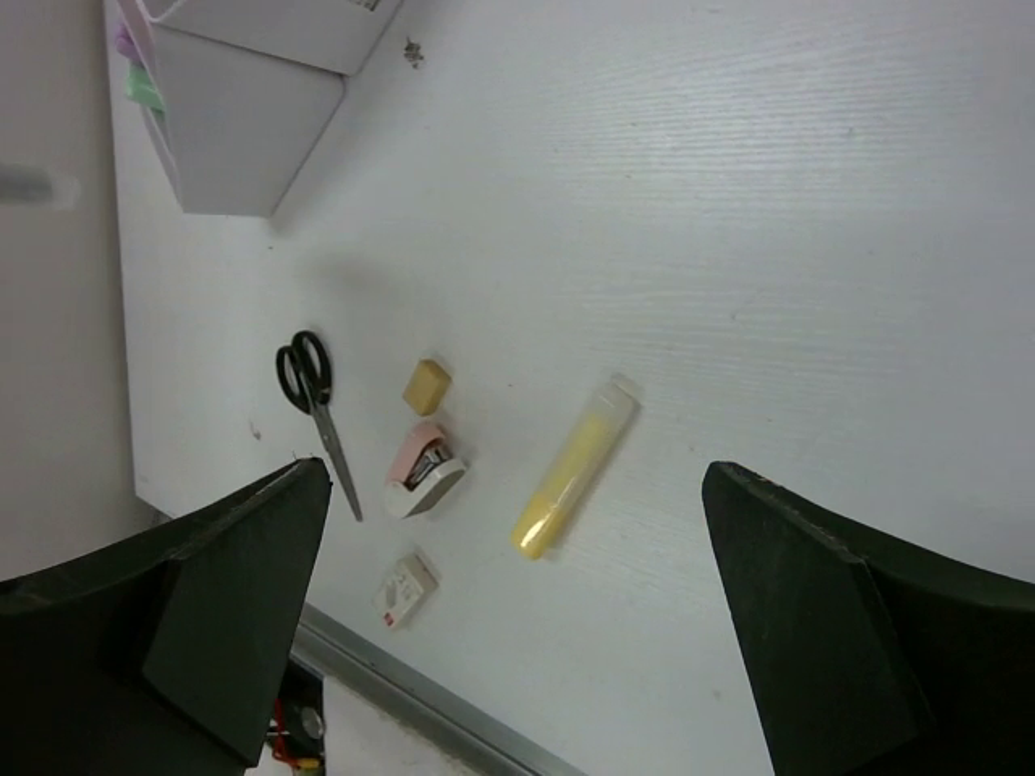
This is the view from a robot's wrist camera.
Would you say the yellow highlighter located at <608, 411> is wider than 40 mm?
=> no
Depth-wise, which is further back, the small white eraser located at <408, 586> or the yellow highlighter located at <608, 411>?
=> the small white eraser
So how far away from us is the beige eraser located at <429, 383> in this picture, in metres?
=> 0.416 m
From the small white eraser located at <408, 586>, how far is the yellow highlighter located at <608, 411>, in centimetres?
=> 20.8 cm
